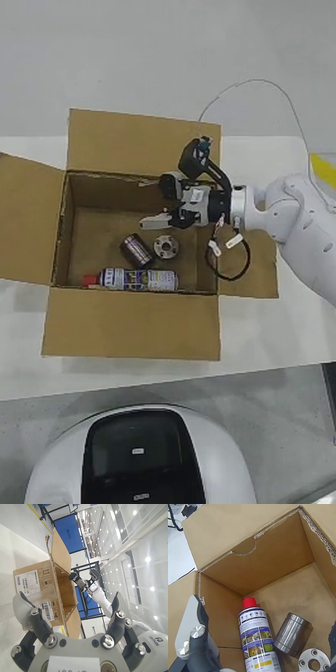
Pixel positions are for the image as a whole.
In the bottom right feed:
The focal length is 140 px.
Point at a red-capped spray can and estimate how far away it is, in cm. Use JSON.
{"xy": [260, 638], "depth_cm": 26.7}
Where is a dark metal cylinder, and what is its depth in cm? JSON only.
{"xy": [292, 634], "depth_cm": 25.8}
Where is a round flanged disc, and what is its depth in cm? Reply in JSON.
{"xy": [314, 661], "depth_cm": 25.3}
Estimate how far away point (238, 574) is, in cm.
31.5
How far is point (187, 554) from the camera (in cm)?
186.4
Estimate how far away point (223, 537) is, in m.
0.264
